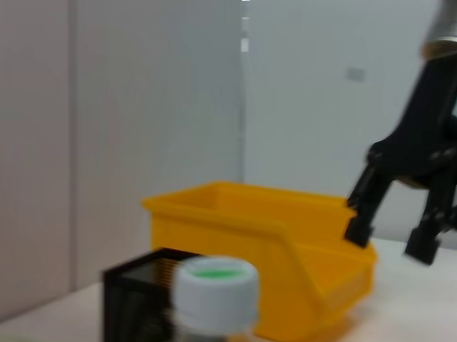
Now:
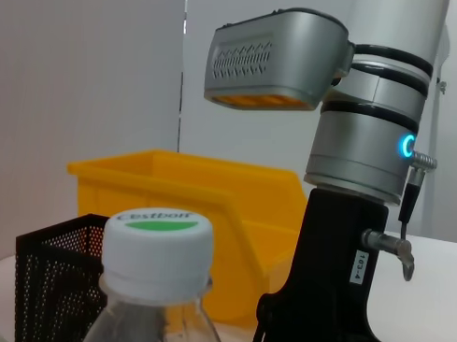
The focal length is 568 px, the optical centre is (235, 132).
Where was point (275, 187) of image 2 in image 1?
[329, 214]
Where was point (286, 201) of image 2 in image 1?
[341, 227]
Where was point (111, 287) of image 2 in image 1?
[181, 322]
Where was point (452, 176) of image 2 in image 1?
out of view
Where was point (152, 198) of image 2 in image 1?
[216, 229]
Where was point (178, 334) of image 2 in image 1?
out of view
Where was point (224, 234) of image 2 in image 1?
[282, 261]
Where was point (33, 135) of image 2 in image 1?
[109, 173]
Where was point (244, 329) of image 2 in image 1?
out of view
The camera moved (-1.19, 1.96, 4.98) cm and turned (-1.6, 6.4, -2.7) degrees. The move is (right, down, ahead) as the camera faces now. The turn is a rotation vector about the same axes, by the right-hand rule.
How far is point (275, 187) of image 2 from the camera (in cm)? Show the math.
Match in image 1: (329, 214)
Lens distortion: small
Without the rotation = (329, 214) rotated by (1.6, -6.4, 2.7) degrees = (261, 200)
Parallax in x = 261 - 275 = -14 px
Pixels from centre = 261 - 235 = 26 px
Depth = (focal length · move right - pixels from centre · move ahead) / parallax = (568 · (-1.19) - 26 · 4.98) / (-14) = (-675.92 - 129.48) / (-14) = -805.4 / (-14) = 57.5 cm
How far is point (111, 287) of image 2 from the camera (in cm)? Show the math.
Match in image 1: (181, 322)
Lens distortion: small
Without the rotation = (181, 322) rotated by (1.6, -6.4, 2.7) degrees = (108, 303)
Parallax in y = 303 - 287 = 16 px
Pixels from centre = 303 - 132 = 171 px
Depth = (focal length · move down - pixels from centre · move ahead) / parallax = (568 · 1.96 - 171 · 4.98) / 16 = (1113.28 - 851.58) / 16 = 261.7 / 16 = 16.4 cm
